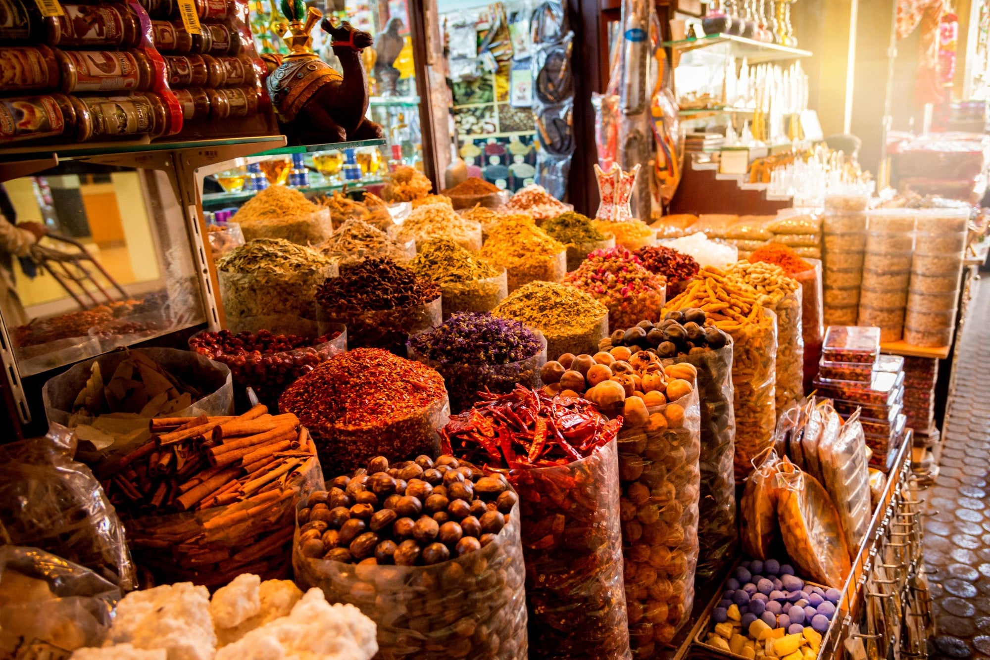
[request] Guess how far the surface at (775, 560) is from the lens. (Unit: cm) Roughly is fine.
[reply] approx. 127cm
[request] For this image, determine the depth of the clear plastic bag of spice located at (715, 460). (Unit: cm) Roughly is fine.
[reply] approx. 118cm
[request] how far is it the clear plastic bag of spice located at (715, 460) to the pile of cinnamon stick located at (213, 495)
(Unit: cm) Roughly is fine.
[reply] approx. 66cm
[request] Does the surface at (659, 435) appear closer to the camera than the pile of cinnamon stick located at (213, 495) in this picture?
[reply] no
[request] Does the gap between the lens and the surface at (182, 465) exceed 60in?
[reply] no
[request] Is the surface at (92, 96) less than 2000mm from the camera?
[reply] yes
